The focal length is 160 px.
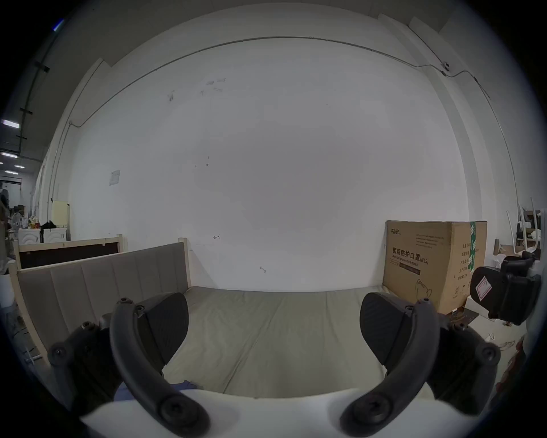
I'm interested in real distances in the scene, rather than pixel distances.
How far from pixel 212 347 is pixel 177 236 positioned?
914 millimetres

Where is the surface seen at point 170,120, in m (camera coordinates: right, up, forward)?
(-0.976, 0.939, 1.140)

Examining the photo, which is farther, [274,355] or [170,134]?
[170,134]

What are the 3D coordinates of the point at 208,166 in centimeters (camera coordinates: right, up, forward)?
(-49.7, 40.7, 112.2)

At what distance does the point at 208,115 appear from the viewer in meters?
1.126

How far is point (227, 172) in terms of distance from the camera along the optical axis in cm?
111.3

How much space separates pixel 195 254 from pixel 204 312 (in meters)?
0.506

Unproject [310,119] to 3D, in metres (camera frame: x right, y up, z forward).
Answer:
(0.285, 0.773, 1.069)

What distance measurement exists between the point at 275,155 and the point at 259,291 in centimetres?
97.1

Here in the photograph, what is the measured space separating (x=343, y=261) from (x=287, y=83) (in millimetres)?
1525

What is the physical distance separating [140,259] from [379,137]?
1.813 m

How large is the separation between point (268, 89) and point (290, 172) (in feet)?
2.657

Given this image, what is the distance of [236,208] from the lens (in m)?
1.108

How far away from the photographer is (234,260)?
1107 mm

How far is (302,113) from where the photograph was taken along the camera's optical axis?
107.4 cm

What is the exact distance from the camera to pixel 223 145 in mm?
1116

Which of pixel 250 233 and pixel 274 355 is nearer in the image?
pixel 274 355

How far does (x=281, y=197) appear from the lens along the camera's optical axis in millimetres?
1086

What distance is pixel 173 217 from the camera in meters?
1.135

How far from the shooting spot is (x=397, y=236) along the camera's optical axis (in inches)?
35.10
